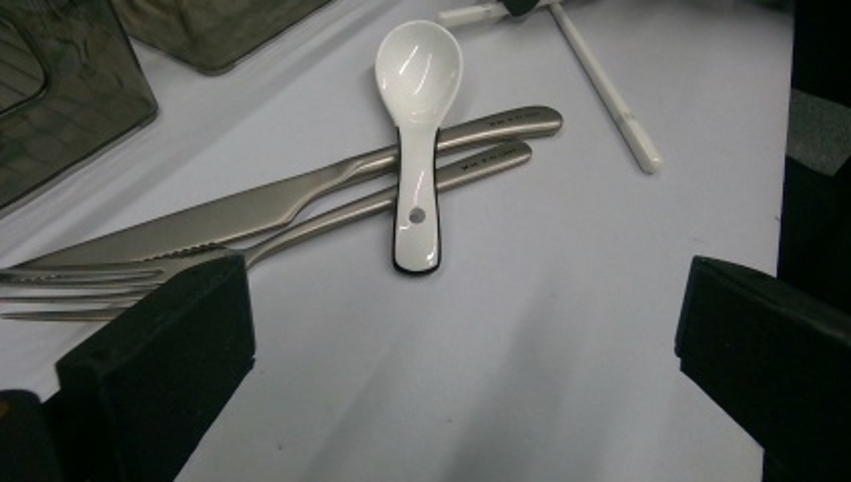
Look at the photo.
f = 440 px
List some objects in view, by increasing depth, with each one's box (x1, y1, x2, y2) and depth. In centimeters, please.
- metal fork: [0, 143, 532, 321]; 14.6 cm
- transparent dark plastic container: [0, 0, 159, 217]; 16.0 cm
- metal table knife: [18, 106, 562, 267]; 17.0 cm
- white plastic stick: [550, 4, 662, 175]; 20.7 cm
- white ceramic spoon: [375, 20, 464, 273]; 21.1 cm

